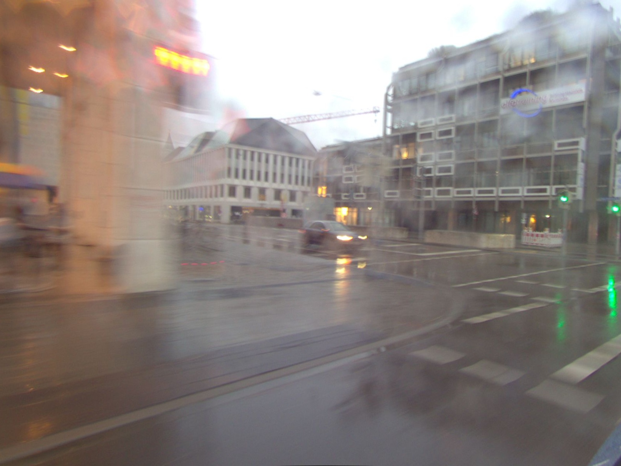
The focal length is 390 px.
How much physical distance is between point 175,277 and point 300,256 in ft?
20.5

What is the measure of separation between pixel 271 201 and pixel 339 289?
213ft

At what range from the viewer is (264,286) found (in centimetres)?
852

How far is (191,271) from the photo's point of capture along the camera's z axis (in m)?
10.1

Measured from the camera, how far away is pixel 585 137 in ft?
104

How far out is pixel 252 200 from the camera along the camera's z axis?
230 feet

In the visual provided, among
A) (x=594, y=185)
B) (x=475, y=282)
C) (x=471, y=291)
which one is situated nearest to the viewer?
(x=471, y=291)

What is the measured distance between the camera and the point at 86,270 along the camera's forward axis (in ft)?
32.6

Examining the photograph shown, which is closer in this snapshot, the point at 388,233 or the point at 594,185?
the point at 388,233

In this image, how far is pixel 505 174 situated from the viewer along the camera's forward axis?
3898 centimetres

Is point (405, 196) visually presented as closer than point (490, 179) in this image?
No

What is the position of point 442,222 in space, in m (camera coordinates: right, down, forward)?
(18.21, -1.35, 52.45)

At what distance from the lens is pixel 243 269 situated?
10888 millimetres

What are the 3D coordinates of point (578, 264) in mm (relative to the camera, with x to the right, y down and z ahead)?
(10217, 1165, 14243)

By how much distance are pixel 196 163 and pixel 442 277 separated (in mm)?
75250

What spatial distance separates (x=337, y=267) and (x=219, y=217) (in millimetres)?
57803

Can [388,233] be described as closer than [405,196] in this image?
Yes

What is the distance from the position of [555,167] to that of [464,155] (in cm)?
992

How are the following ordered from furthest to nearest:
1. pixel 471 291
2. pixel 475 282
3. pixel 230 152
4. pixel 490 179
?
1. pixel 230 152
2. pixel 490 179
3. pixel 475 282
4. pixel 471 291

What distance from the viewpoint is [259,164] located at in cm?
7087

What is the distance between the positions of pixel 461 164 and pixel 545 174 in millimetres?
8907

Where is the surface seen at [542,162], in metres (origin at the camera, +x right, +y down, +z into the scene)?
(22.38, -6.51, 36.21)

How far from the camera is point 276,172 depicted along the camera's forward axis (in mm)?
72952
